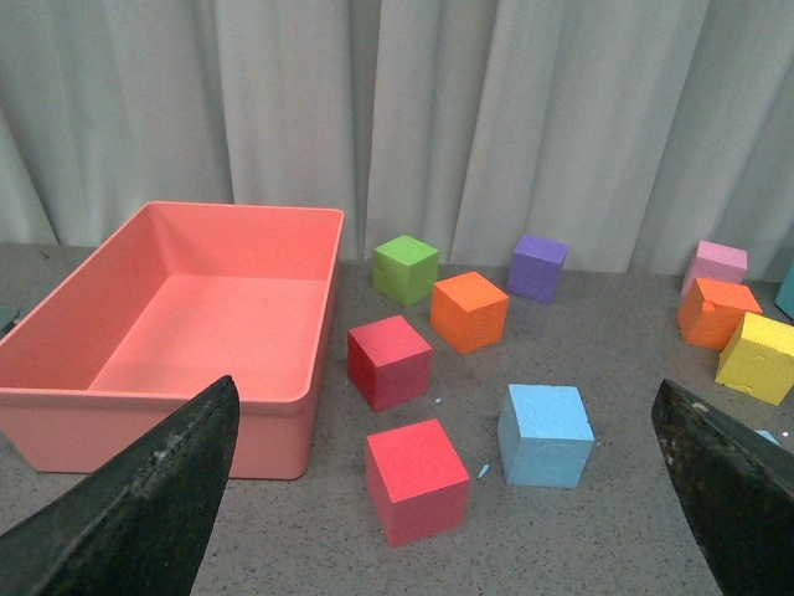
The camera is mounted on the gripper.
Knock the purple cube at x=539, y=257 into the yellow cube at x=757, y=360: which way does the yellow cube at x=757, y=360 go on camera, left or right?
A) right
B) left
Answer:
A)
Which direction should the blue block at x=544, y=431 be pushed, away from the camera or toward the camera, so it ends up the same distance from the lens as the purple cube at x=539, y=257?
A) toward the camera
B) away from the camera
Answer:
B)
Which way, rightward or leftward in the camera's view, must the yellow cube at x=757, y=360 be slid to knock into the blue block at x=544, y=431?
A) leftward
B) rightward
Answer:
A)
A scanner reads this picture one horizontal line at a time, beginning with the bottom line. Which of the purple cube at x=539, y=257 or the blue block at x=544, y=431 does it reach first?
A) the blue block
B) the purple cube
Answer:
A)
